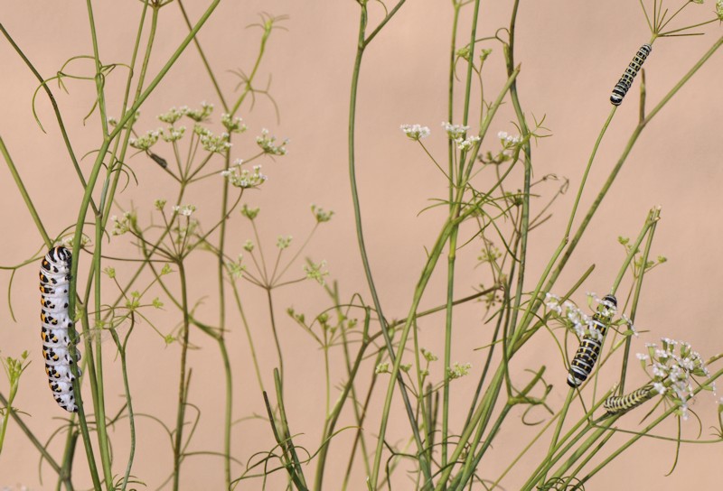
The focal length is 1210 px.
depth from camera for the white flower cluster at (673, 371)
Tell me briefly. It's roughly 30.1 cm from the lens.
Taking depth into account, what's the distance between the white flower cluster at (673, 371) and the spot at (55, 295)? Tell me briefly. Close to 15.9 cm.
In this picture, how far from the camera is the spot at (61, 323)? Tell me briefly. 31.6 cm from the camera.
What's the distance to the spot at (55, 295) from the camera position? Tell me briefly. I'd say 31.3 cm.
